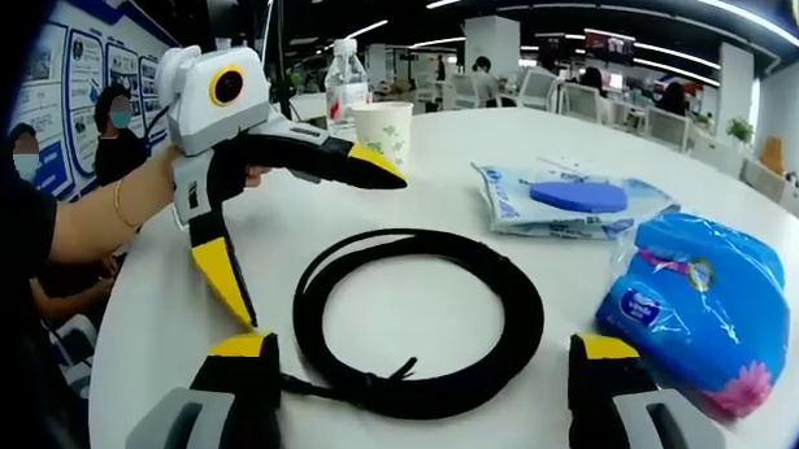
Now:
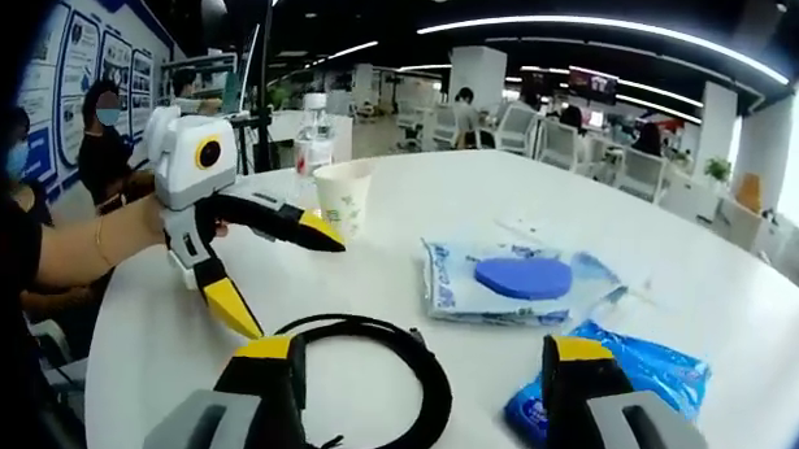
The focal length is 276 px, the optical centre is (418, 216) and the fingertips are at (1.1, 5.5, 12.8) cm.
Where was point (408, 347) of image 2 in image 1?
[479, 257]
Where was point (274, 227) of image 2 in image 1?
[318, 167]
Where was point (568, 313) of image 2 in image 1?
[633, 222]
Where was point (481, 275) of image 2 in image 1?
[539, 193]
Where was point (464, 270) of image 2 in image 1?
[519, 191]
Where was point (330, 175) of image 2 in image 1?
[369, 108]
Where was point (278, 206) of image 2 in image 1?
[322, 140]
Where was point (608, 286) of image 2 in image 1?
[662, 202]
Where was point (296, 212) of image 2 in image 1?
[344, 144]
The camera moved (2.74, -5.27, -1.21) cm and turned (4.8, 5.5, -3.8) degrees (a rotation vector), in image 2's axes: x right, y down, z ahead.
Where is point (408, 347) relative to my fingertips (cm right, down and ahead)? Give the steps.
Same point in image 1: (479, 257)
Lens distortion: too large to triangulate
Depth ≈ 18.6 cm
Right of the camera ≈ -0.8 cm
Down from the camera ≈ 9.6 cm
From the fingertips = (right, down, depth) - fingertips = (-0.8, 9.6, 18.6) - (1.1, 5.5, 12.8) = (-1.9, 4.1, 5.8) cm
Would closing now pinch that exact spot? no
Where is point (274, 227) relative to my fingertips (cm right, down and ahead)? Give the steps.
Same point in image 1: (318, 167)
Lens distortion: too large to triangulate
Depth ≈ 21.2 cm
Right of the camera ≈ -12.3 cm
Down from the camera ≈ 0.9 cm
From the fingertips = (right, down, depth) - fingertips = (-12.3, 0.9, 21.2) - (1.1, 5.5, 12.8) = (-13.4, -4.6, 8.4) cm
Would closing now pinch that exact spot? no
